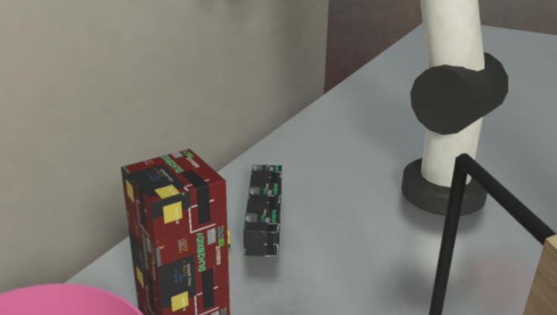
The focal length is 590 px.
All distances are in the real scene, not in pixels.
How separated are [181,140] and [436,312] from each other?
0.99 m

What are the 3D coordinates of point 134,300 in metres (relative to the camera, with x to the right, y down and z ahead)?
(-0.165, 0.164, 0.670)

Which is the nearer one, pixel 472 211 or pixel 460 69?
pixel 460 69

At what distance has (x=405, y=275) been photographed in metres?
0.72

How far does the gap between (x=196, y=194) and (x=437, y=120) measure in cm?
39.8

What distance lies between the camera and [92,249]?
123.6cm

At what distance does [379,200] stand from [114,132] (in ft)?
1.98

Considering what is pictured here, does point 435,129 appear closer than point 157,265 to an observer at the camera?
No

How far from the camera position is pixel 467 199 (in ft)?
2.69

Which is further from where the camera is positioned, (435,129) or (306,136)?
(306,136)

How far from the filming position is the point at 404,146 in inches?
40.47

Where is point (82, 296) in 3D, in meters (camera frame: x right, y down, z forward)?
(-0.175, 0.124, 0.521)

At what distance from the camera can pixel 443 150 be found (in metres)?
0.82

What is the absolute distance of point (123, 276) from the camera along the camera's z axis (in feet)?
2.32

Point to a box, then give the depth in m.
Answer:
(263,211), 0.767 m

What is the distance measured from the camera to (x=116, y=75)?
1.17 meters

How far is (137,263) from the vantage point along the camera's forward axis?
1.935 feet

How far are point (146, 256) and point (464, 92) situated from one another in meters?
0.45
